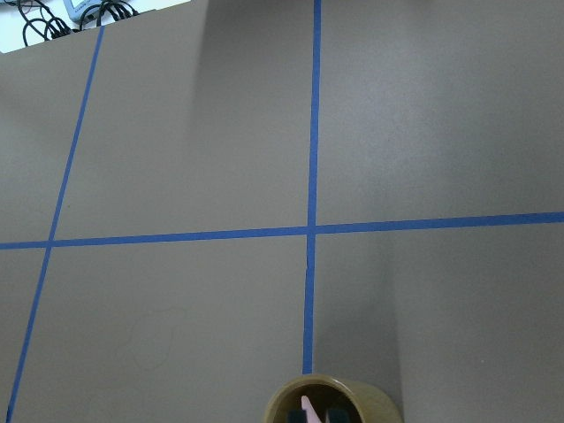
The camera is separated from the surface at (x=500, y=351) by 14.4 in.
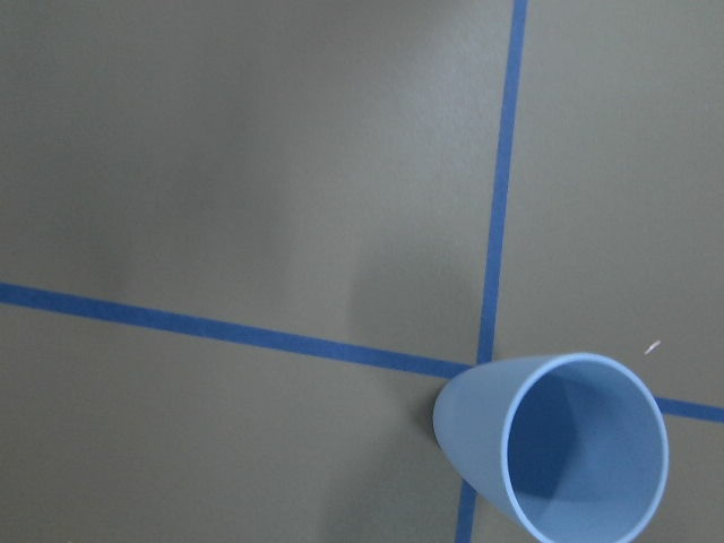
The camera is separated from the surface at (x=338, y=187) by 12.3 in.
